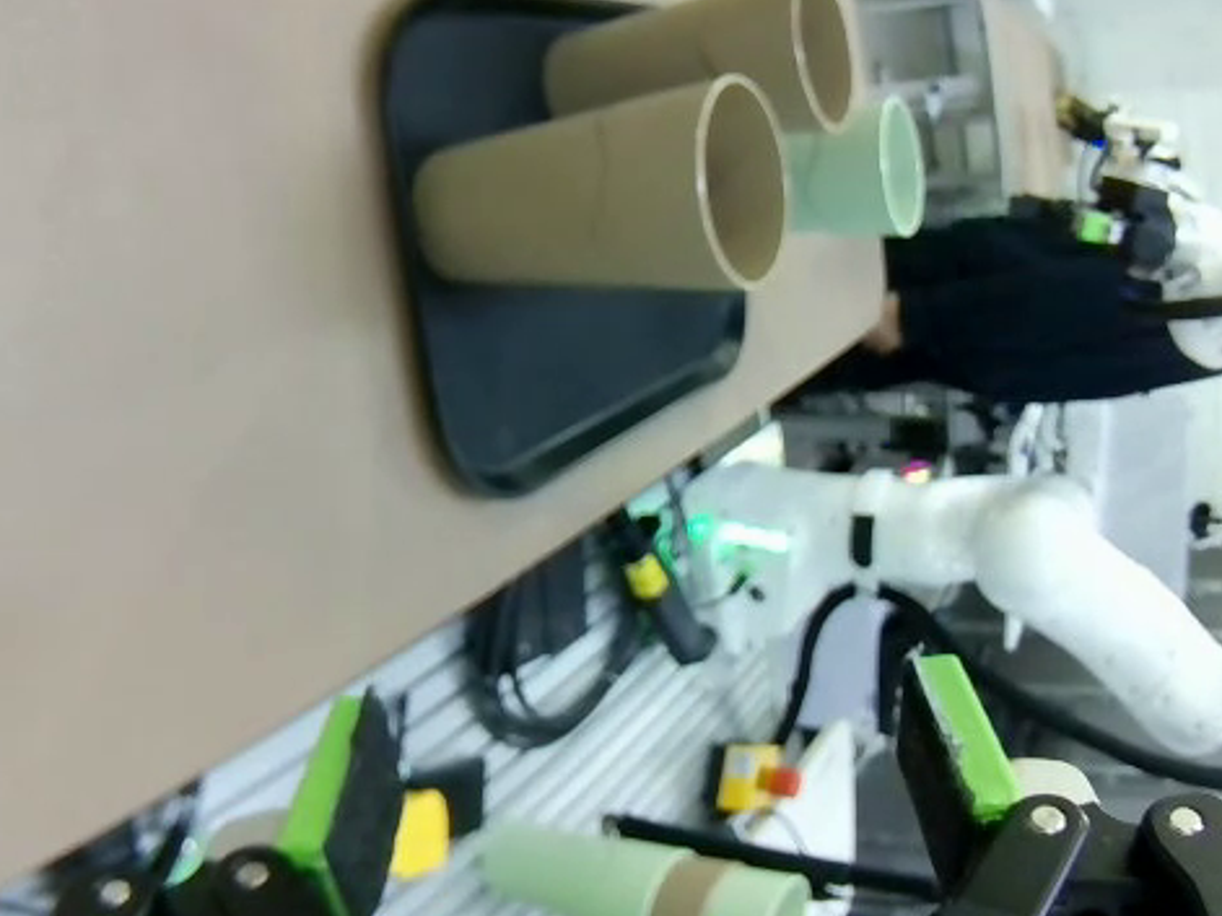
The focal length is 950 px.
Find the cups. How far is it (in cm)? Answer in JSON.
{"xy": [605, 188], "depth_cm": 36.8}
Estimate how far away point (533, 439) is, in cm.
51.4
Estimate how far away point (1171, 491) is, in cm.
203.8
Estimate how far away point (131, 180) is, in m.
0.32
